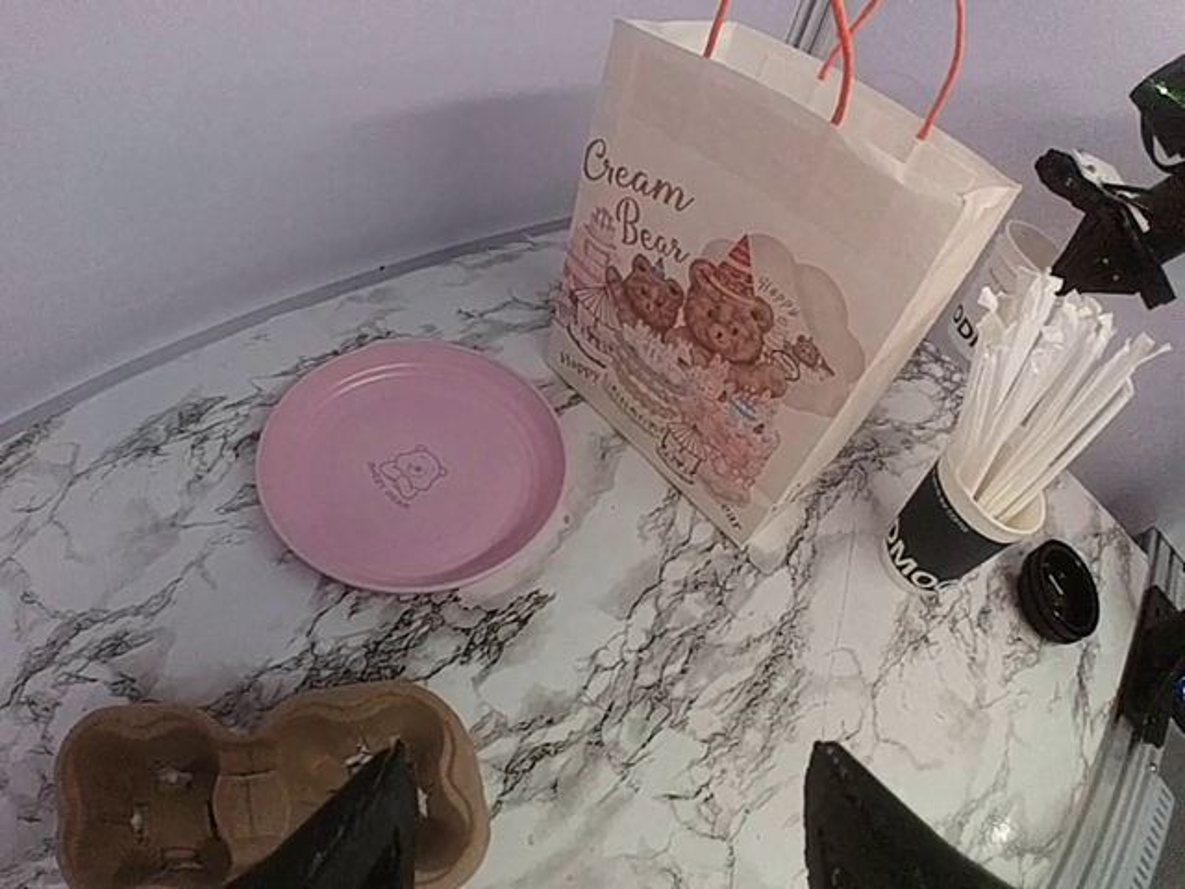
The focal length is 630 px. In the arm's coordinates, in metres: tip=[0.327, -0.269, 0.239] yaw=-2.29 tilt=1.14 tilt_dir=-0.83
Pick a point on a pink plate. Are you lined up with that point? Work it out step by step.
Pink plate: at (410, 467)
Where the gripper would land, going straight down: (503, 855)
Offset right in the picture ≈ -0.078 m
Offset up in the picture ≈ 0.229 m
Picture right, in the arm's axes = (cos(yaw), sin(yaw)) = (cos(-2.29), sin(-2.29)) = (-0.659, -0.752)
Picture up, in the arm's axes = (-sin(yaw), cos(yaw)) = (0.752, -0.659)
Move = offset right × picture right + offset up × picture up = -0.078 × (-0.659, -0.752) + 0.229 × (0.752, -0.659) = (0.224, -0.092) m
New position = tip + move = (0.327, -0.269) + (0.224, -0.092) = (0.551, -0.361) m
Distance to move = √(0.224² + (-0.092)²) = 0.242 m
Lined up (within 0.02 m)? 0.242 ≥ 0.02, so no
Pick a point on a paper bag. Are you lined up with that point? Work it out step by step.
Paper bag: at (767, 250)
Where the gripper would land, going straight down: (503, 855)
Offset right in the picture ≈ 0.090 m
Offset up in the picture ≈ 0.245 m
Picture right, in the arm's axes = (cos(yaw), sin(yaw)) = (cos(-2.29), sin(-2.29)) = (-0.659, -0.752)
Picture up, in the arm's axes = (-sin(yaw), cos(yaw)) = (0.752, -0.659)
Move = offset right × picture right + offset up × picture up = 0.090 × (-0.659, -0.752) + 0.245 × (0.752, -0.659) = (0.125, -0.229) m
New position = tip + move = (0.327, -0.269) + (0.125, -0.229) = (0.452, -0.498) m
Distance to move = √(0.125² + (-0.229)²) = 0.261 m
Lined up (within 0.02 m)? 0.261 ≥ 0.02, so no
